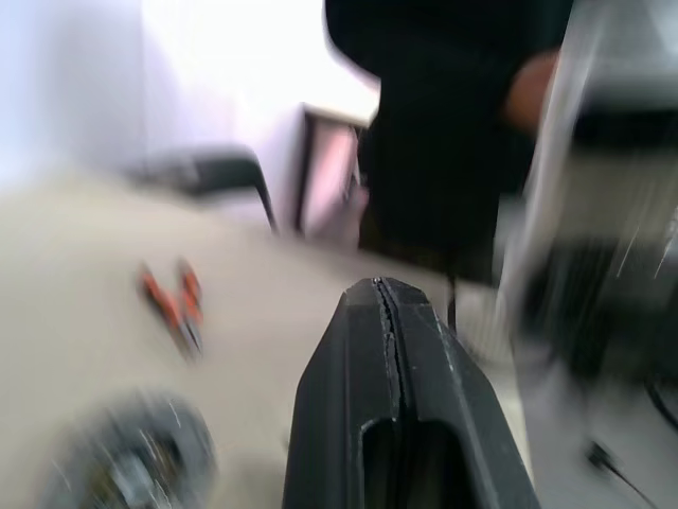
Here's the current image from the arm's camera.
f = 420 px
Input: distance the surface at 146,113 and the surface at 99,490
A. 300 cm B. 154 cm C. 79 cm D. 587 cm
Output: C
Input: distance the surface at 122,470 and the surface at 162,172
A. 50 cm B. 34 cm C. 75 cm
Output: C
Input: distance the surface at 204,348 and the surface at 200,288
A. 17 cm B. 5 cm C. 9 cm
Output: C
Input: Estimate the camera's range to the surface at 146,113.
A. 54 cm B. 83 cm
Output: B
